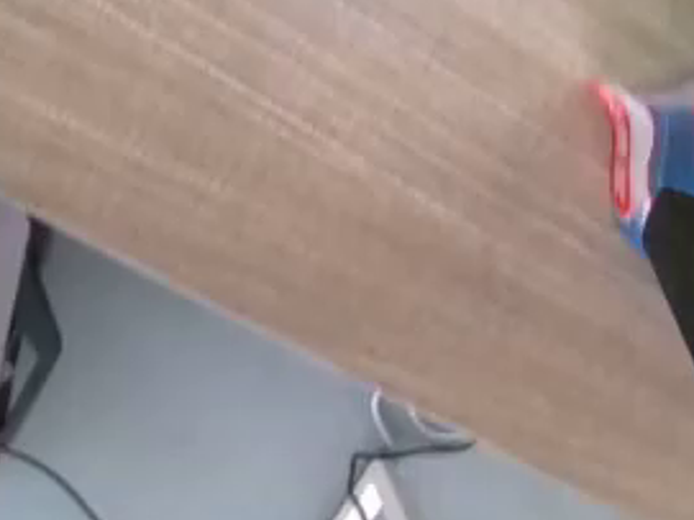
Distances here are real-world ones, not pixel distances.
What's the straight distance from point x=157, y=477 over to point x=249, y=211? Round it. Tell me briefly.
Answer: roughly 0.95 metres
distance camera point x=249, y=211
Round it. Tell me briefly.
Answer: About 0.27 metres.
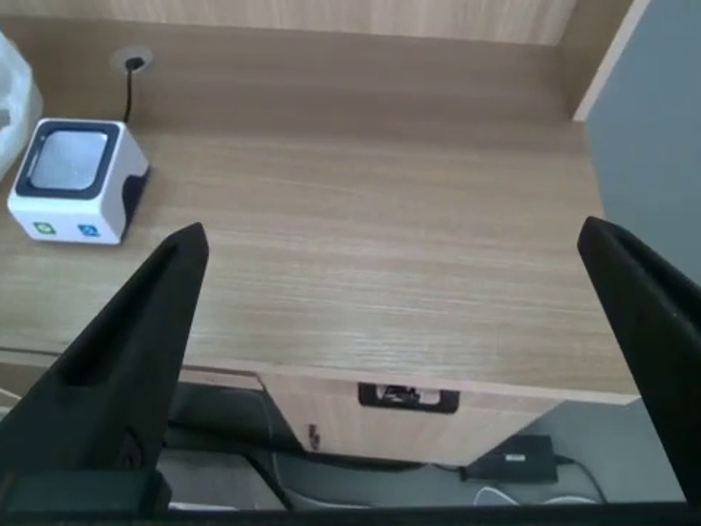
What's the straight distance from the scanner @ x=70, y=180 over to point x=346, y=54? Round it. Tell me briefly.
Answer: roughly 0.37 metres
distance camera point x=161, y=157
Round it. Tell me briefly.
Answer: About 0.54 metres.
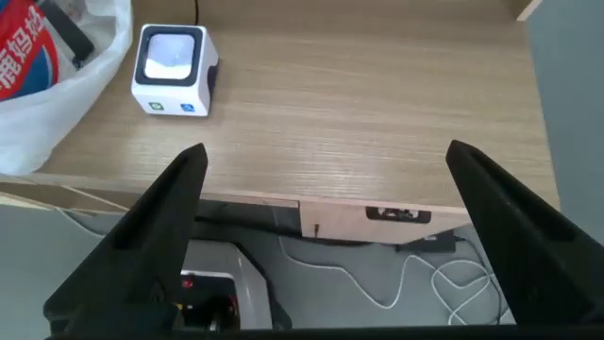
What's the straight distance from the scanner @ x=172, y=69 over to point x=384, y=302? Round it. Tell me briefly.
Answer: roughly 0.98 metres
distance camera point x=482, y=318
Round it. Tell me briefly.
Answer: About 1.05 metres.
